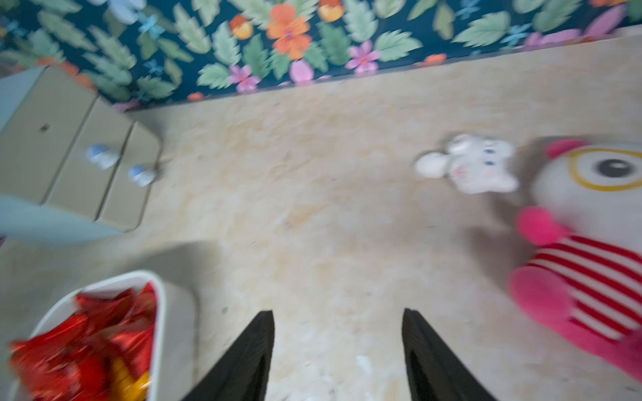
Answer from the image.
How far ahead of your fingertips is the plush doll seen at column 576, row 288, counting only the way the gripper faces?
Still 2.7 in.

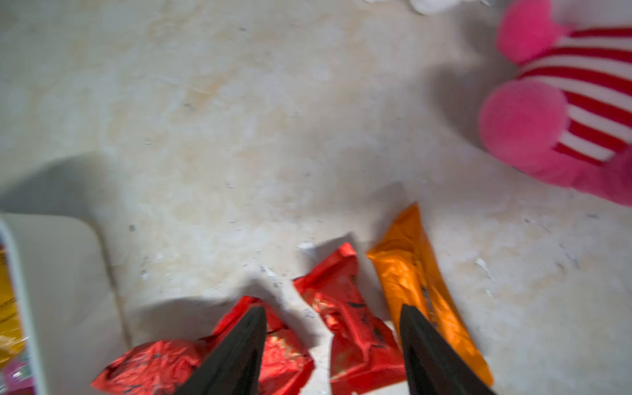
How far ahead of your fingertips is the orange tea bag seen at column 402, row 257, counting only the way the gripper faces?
Still 2.4 in.

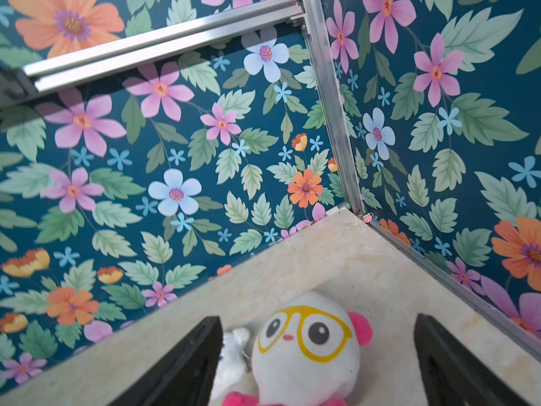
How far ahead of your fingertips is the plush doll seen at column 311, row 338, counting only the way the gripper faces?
Still 3.3 in.

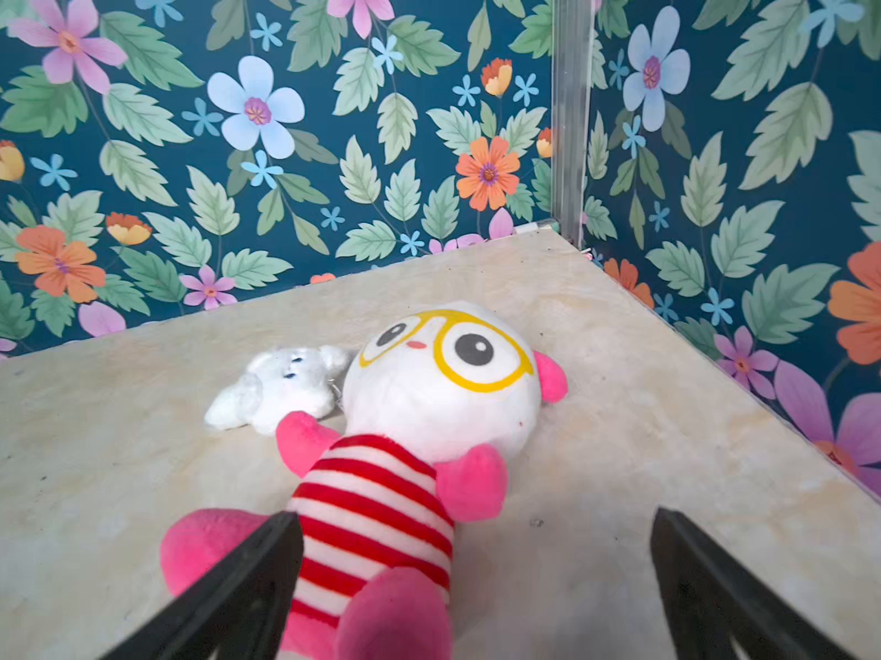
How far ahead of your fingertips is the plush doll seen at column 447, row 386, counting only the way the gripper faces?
Still 3.5 in.

